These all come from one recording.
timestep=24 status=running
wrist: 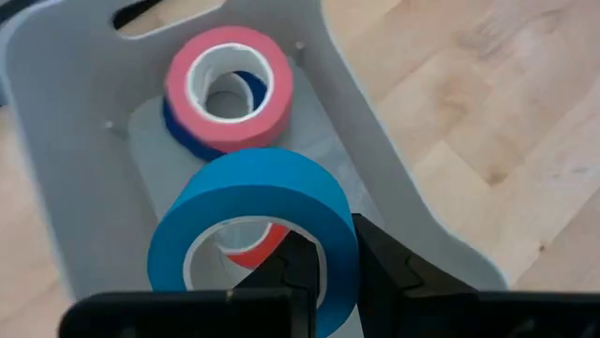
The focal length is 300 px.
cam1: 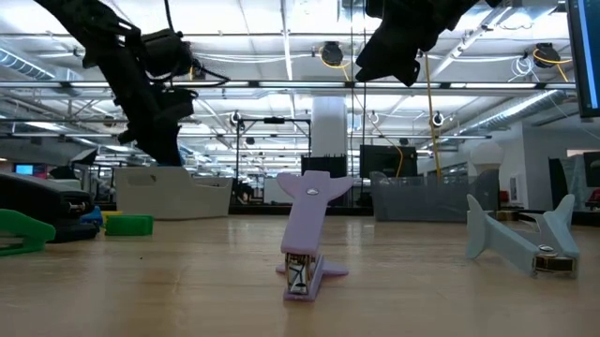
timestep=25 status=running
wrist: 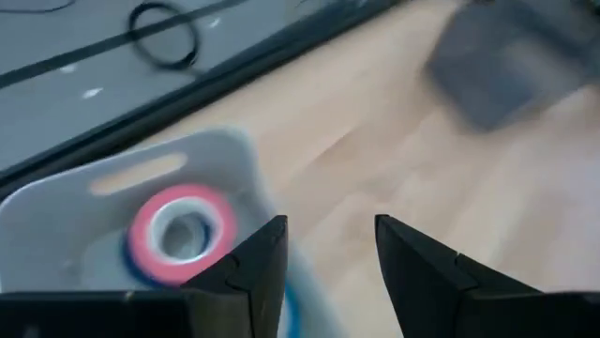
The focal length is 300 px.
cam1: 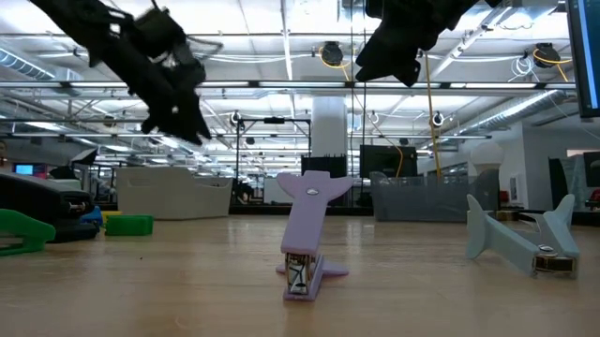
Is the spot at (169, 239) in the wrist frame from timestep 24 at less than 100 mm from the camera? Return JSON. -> {"result": true}
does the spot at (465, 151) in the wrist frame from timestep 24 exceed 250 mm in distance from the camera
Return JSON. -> {"result": false}
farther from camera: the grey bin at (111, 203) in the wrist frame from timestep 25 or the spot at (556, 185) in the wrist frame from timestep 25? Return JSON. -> {"result": "spot at (556, 185) in the wrist frame from timestep 25"}
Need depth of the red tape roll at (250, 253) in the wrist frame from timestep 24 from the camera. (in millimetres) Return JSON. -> {"result_mm": 149}
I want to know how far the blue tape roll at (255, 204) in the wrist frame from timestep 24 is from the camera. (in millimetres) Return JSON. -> {"result_mm": 77}
